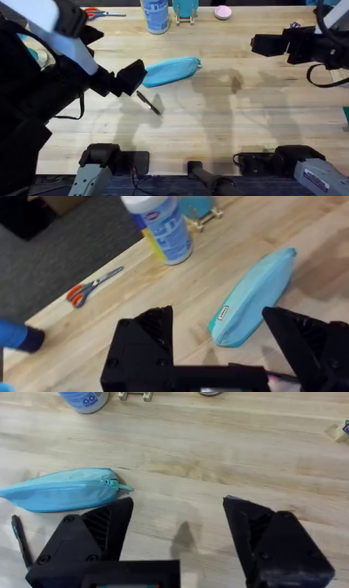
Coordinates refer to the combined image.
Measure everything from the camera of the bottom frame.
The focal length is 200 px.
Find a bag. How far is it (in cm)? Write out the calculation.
Position in the image: (60, 490)
Edges: (7, 499), (119, 483)
Size in pixels = √((119 − 7)² + (499 − 483)²) = 113 px
Real size ≈ 23.0 cm
Distance = focal length × real size / size in pixels = 200 × 23.0 / 113 = 40.7 cm
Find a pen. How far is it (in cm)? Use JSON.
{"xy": [21, 542], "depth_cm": 43.2}
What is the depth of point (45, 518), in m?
0.448
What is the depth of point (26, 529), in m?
0.446
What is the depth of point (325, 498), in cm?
37.6
